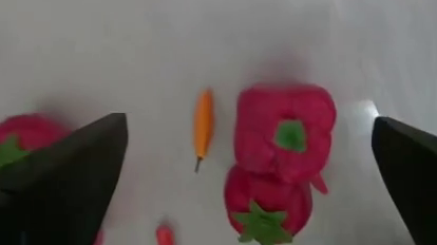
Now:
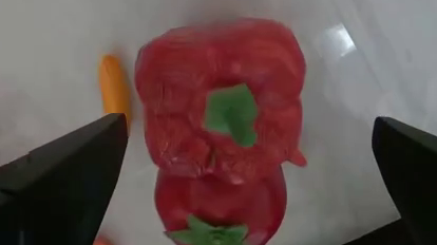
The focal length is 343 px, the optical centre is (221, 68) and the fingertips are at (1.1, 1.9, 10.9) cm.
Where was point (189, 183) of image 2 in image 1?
[253, 179]
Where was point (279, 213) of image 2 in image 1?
[306, 213]
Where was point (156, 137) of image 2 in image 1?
[242, 143]
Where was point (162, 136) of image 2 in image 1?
[245, 143]
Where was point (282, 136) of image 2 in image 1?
[317, 155]
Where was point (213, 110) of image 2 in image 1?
[280, 132]
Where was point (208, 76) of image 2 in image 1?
[280, 112]
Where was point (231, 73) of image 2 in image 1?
[293, 113]
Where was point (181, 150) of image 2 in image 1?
[256, 153]
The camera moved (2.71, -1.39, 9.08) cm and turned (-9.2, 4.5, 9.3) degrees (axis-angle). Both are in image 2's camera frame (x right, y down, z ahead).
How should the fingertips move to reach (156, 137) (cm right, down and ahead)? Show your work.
In image 1: (242, 143)
Lens distortion: small
Corrected for the turn = (242, 143) rotated by (9.2, -4.5, -9.3) degrees = (222, 85)
Disparity in x = 222 - 156 = 66 px
Pixels from centre = 222 - 221 = 1 px
Depth = (focal length * move right - pixels from centre * move ahead) / disparity = (343 * 2.71 - 1 * 9.08) / 66 = (929.53 - 9.08) / 66 = 920.45 / 66 = 13.9 cm
Right of the camera = (x - centre x) * depth / focal length = (156 - 221) * 13.9 / 343 = -2.6 cm
Down from the camera = (y - centre y) * depth / focal length = (137 - 68) * 13.9 / 343 = 2.8 cm
Offset = (right, down, depth) - fingertips = (-2.6, 2.8, 13.9) - (1.1, 1.9, 10.9) = (-3.7, 0.9, 3.0) cm
Would the fingertips close on that exact spot? no
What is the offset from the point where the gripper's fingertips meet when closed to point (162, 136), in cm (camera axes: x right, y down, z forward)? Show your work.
In image 1: (245, 143)
Lens distortion: small
Corrected for the turn = (245, 143) rotated by (9.2, -4.5, -9.3) degrees = (225, 84)
Disparity in x = 225 - 162 = 63 px
Pixels from centre = 225 - 221 = 4 px
Depth = (focal length * move right - pixels from centre * move ahead) / disparity = (343 * 2.71 - 4 * 9.08) / 63 = (929.53 - 36.32) / 63 = 893.21 / 63 = 14.2 cm
Right of the camera = (x - centre x) * depth / focal length = (162 - 221) * 14.2 / 343 = -2.4 cm
Down from the camera = (y - centre y) * depth / focal length = (136 - 68) * 14.2 / 343 = 2.8 cm
Offset = (right, down, depth) - fingertips = (-2.4, 2.8, 14.2) - (1.1, 1.9, 10.9) = (-3.5, 0.9, 3.3) cm
Would the fingertips close on that exact spot? no
